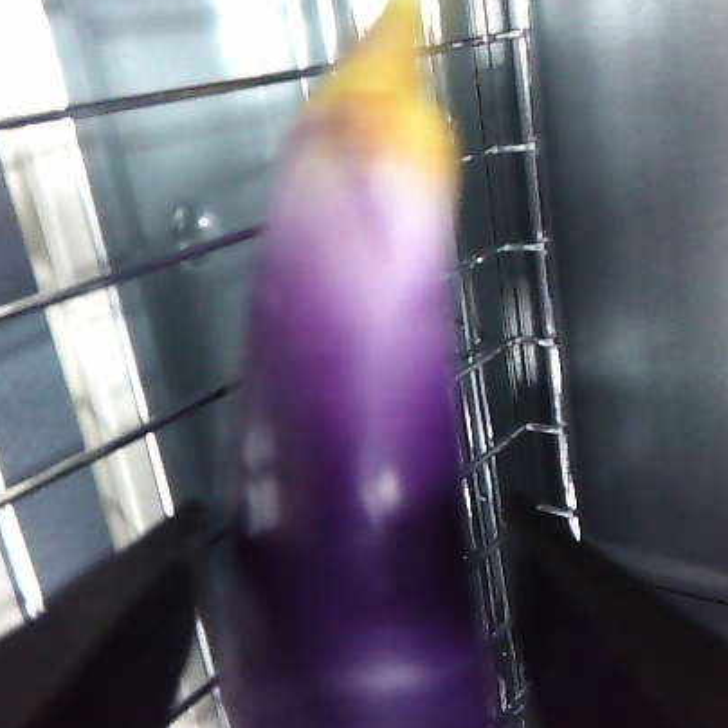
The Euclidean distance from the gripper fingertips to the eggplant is 0.8 inches.
